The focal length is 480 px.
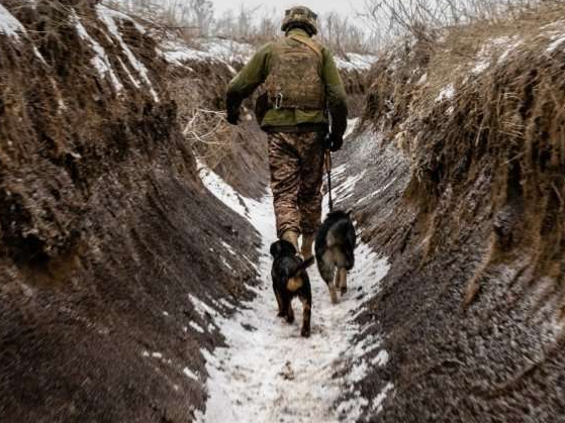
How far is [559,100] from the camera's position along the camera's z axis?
228 centimetres

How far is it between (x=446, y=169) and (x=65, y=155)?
272cm

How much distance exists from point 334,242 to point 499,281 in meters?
1.90

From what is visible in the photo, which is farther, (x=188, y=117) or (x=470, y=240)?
(x=188, y=117)

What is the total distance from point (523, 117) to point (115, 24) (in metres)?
3.98

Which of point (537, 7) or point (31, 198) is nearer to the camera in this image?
point (31, 198)

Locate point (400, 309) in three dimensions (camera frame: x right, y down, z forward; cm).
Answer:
(78, 65, 315)

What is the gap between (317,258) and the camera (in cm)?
411

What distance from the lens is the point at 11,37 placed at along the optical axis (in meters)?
2.75

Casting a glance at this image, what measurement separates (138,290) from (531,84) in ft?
8.35

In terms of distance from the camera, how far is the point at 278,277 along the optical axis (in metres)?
3.84

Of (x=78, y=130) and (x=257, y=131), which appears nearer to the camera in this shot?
(x=78, y=130)

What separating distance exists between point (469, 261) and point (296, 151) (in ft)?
7.52

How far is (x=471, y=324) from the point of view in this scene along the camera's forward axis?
7.55ft

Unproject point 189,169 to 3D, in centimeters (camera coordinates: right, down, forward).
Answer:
(-112, -51, 585)

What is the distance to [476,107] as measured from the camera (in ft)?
11.1

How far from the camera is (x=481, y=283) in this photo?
2465 millimetres

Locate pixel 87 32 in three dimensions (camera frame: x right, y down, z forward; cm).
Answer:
(-159, -146, 401)

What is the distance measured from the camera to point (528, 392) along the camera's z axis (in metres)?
1.71

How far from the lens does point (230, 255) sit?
16.0ft

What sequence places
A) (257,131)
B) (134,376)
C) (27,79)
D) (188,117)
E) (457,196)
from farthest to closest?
1. (257,131)
2. (188,117)
3. (457,196)
4. (27,79)
5. (134,376)

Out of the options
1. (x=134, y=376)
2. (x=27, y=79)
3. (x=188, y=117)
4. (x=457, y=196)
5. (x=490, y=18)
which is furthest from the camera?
(x=188, y=117)

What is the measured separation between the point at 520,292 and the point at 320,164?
281 centimetres
